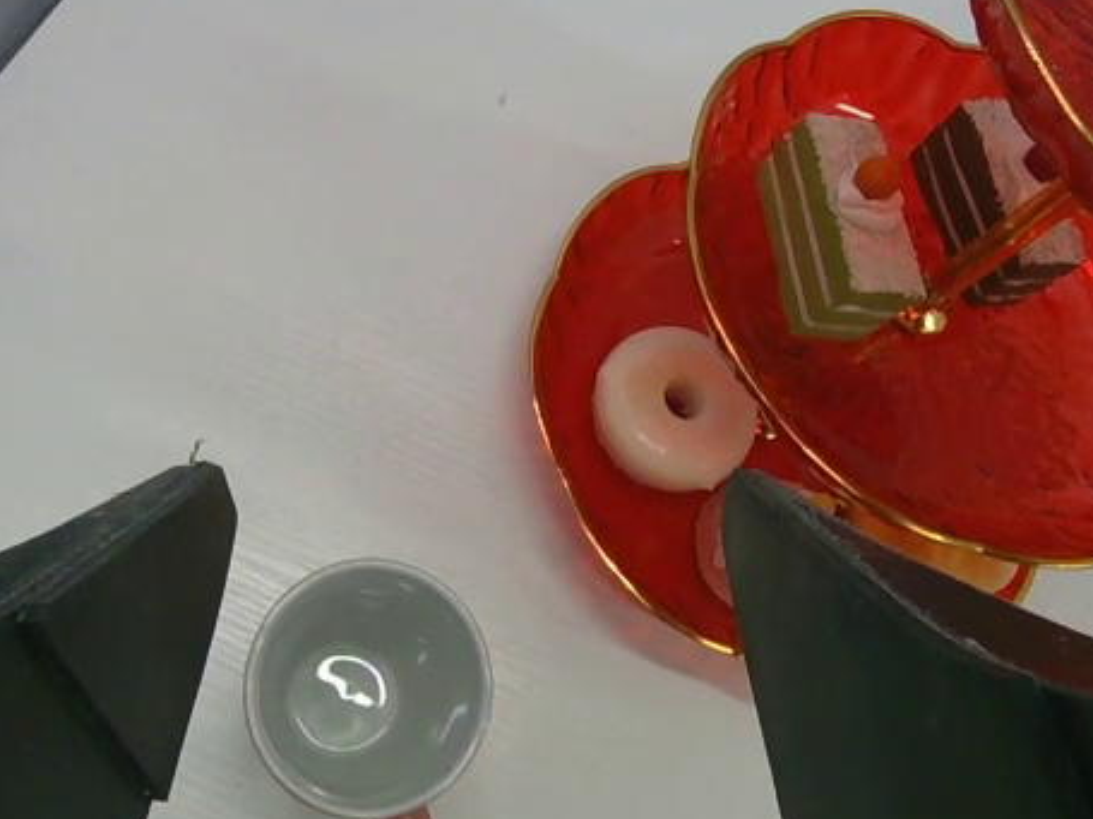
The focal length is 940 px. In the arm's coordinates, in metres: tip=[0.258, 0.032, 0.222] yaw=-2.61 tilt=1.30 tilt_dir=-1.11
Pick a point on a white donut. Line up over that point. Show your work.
White donut: at (673, 409)
Spot straight below the gripper: (367, 626)
Gap right in the image ~ 0.124 m
Gap up in the image ~ 0.100 m
Image right, in the arm's axes = (cos(yaw), sin(yaw)) = (cos(-2.61), sin(-2.61)) = (-0.862, -0.507)
Image up, in the arm's axes = (-sin(yaw), cos(yaw)) = (0.507, -0.862)
Move = gap right * image right + gap up * image up = 0.124 * (-0.862, -0.507) + 0.100 * (0.507, -0.862) = (-0.056, -0.149) m
Goal = tip + move = (0.258, 0.032) + (-0.056, -0.149) = (0.202, -0.117) m
Length of the move = sqrt((-0.056)**2 + (-0.149)**2) = 0.159 m
Lined up before moving (within 0.02 m)? 0.159 >= 0.02, so no
